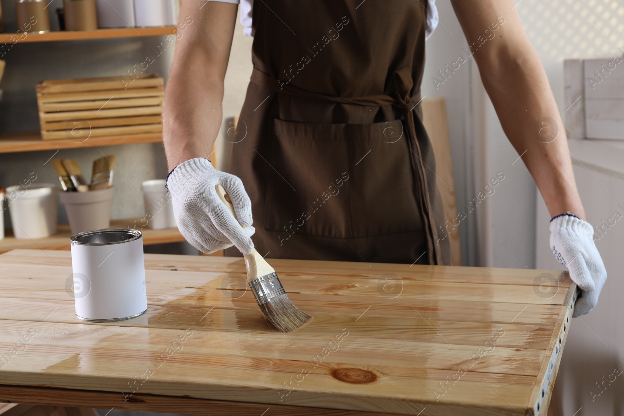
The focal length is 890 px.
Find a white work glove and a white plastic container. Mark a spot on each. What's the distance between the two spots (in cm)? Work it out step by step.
White work glove: at (579, 259), depth ≈ 128.3 cm
White plastic container: at (109, 274), depth ≈ 118.2 cm
Difference across the image ≈ 65.6 cm
Depth difference = 128.3 − 118.2 = 10.1 cm
Total distance = √(difference across the image² + depth difference²) = √(65.6² + 10.1²) = 66.4 cm
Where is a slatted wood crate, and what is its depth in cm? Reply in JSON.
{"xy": [99, 107], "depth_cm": 223.4}
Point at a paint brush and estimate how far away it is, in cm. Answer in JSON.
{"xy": [269, 287], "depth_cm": 119.7}
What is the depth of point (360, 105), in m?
1.518
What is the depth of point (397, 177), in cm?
152.9
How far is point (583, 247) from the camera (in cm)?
129.5
